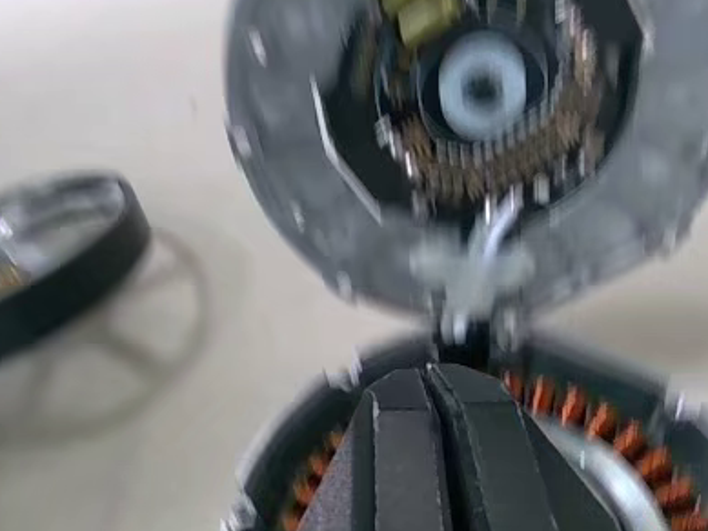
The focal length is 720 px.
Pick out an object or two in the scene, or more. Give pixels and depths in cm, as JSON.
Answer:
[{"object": "lid", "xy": [488, 80], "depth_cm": 13.2}, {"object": "housing", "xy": [641, 515], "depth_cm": 12.3}]

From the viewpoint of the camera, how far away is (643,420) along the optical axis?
0.14 m

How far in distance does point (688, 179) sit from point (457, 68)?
1.86 inches

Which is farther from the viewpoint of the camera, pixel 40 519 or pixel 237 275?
pixel 237 275

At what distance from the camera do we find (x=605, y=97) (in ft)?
0.43

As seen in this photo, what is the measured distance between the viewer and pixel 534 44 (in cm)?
12.9

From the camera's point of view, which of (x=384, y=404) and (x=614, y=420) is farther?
(x=614, y=420)

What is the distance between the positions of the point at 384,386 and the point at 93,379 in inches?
5.15

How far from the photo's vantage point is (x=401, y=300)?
0.14 meters

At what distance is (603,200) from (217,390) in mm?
108

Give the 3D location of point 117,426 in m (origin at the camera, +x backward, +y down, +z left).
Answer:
(-0.183, 0.042, 0.061)

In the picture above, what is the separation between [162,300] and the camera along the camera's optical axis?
0.21 meters

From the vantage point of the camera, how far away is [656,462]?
130 millimetres

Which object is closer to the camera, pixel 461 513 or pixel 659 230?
pixel 461 513

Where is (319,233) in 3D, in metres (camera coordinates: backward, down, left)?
(-0.141, -0.006, 0.007)

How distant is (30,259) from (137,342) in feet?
0.15

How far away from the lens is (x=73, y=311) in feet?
0.55

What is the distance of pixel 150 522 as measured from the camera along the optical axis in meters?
0.16
